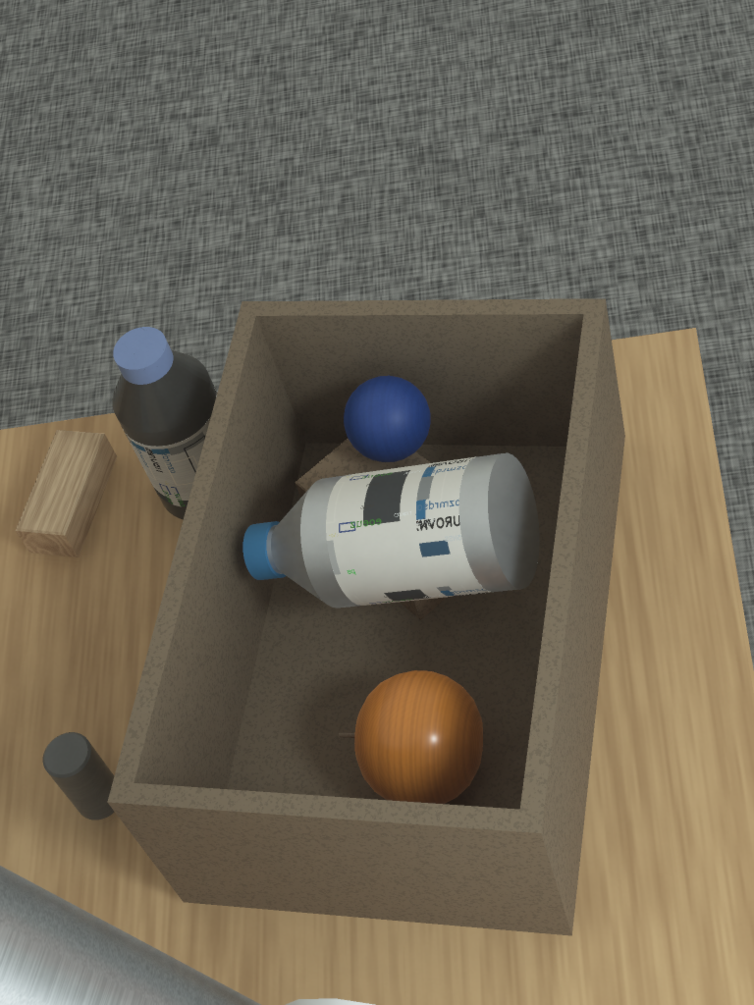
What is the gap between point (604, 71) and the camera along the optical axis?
222.8 cm

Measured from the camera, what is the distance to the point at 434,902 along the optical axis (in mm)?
831

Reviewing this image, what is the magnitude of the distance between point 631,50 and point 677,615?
1.471 m

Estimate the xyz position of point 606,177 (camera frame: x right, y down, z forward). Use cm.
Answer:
(28.0, -39.7, 212.1)

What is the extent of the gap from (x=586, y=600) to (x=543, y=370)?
0.148 metres

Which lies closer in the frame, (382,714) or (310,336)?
(382,714)

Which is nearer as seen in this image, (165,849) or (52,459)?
(165,849)

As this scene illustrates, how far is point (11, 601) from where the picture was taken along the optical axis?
1.022 meters

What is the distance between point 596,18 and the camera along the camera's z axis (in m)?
2.288

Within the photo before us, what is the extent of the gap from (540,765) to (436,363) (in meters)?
0.277

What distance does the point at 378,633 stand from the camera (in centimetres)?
95.5

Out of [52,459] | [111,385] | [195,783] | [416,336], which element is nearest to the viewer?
[195,783]

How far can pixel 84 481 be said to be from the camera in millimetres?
1030

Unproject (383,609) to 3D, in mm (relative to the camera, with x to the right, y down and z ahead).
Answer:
(4, 60, 963)

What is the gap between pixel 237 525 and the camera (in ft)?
3.036

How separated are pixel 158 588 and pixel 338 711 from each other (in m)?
0.143

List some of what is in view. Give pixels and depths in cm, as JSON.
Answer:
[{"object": "block", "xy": [67, 494], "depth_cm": 102.6}, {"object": "ball", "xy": [387, 419], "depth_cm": 92.3}]

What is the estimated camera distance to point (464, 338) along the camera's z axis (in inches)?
36.78
